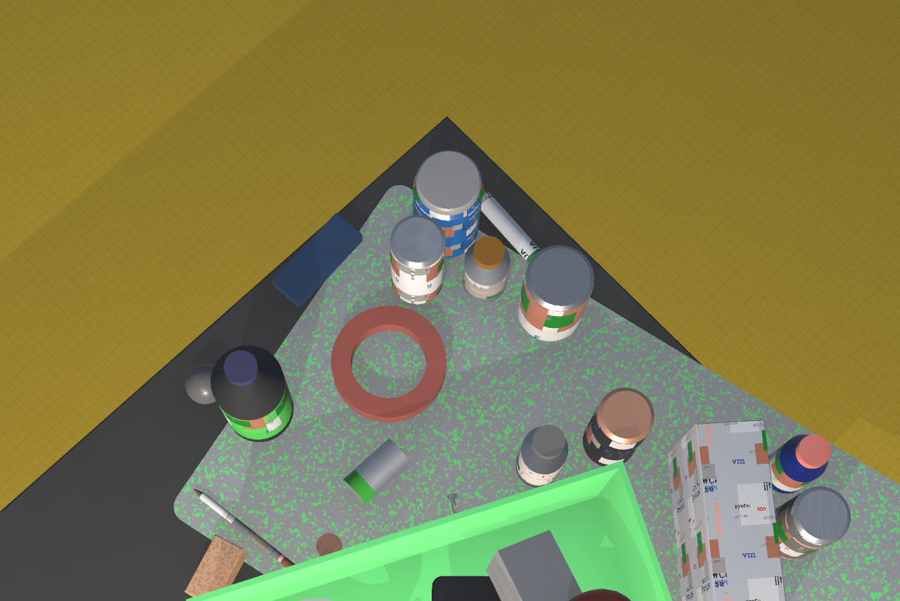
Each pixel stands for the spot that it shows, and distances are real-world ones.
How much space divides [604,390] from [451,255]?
0.209 meters

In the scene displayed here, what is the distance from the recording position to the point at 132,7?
2.510 meters

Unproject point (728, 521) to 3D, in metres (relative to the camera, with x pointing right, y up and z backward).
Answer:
(0.247, -0.196, -1.351)

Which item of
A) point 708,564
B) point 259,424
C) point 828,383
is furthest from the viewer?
point 828,383

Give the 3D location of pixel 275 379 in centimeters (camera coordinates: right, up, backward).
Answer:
(-16.0, -7.3, -140.0)

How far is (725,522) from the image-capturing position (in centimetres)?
135.1

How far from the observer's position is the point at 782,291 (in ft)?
7.879

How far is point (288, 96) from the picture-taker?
247.3 cm

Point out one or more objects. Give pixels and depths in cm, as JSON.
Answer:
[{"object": "battery", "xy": [377, 471], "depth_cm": 148.5}, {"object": "box", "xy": [216, 567], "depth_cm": 144.7}]

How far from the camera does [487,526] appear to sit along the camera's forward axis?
57.29 inches

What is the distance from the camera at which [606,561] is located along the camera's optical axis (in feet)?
4.908

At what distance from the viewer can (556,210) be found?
2.430m

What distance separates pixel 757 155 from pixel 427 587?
1.222 metres

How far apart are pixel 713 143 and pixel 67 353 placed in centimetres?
107.6

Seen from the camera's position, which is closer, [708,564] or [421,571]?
[708,564]

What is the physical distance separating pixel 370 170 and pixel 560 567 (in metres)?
1.159

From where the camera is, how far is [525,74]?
2493 mm

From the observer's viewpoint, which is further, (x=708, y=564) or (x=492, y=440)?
(x=492, y=440)
